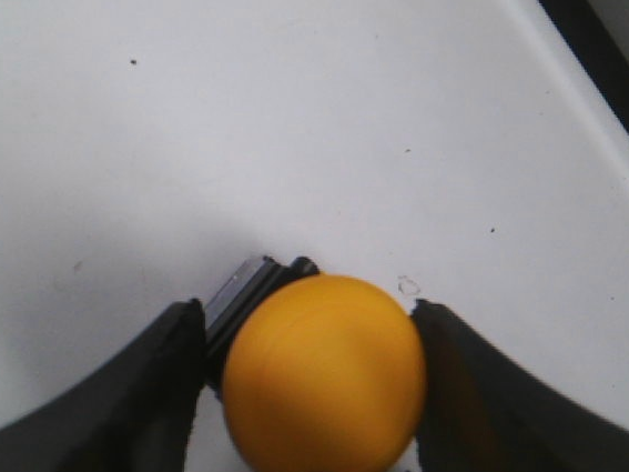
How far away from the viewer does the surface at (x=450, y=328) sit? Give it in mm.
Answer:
104 millimetres
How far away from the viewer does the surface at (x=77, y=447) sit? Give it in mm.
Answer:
66 millimetres
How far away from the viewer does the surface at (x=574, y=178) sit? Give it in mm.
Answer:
217 millimetres
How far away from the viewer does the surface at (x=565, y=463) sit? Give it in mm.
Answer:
65 millimetres
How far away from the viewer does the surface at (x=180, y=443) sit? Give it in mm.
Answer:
101 millimetres
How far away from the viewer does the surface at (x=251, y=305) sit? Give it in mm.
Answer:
131 millimetres
